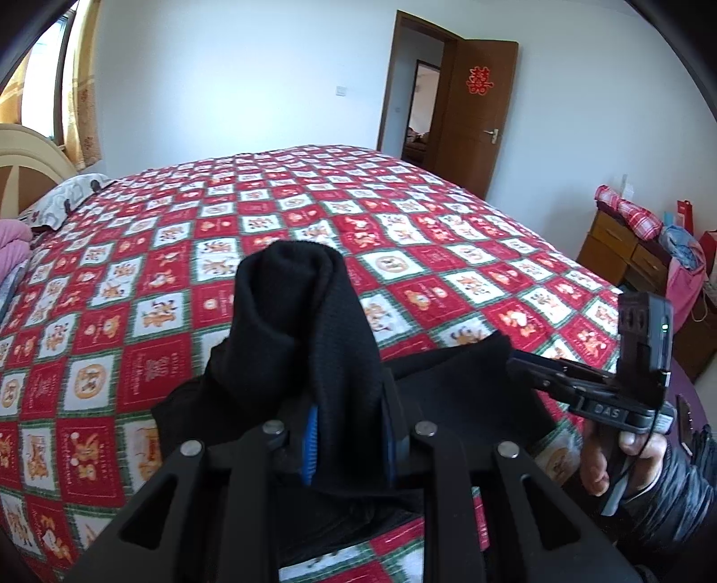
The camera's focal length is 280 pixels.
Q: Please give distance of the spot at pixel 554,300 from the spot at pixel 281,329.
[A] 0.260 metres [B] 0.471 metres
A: B
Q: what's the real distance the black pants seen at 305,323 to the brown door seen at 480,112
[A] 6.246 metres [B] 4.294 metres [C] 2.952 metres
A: C
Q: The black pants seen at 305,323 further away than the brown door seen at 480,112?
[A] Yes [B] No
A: B
